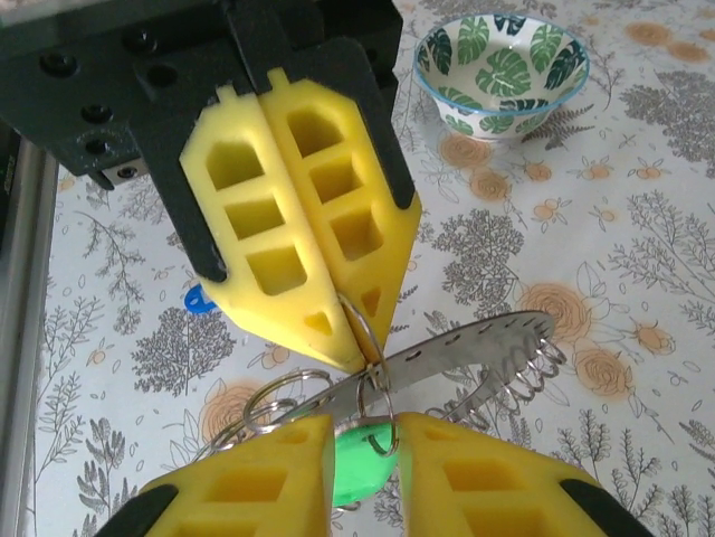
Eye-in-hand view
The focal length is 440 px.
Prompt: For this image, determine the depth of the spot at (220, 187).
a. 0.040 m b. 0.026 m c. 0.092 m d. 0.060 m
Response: c.

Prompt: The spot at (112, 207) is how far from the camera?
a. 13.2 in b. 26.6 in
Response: a.

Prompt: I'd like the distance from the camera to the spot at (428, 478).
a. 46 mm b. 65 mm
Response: b.

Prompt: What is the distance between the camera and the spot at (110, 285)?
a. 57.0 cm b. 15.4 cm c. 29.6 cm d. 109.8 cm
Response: c.

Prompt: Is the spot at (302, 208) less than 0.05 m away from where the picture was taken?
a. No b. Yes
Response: a.

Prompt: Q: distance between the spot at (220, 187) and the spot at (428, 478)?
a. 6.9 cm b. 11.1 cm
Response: a.

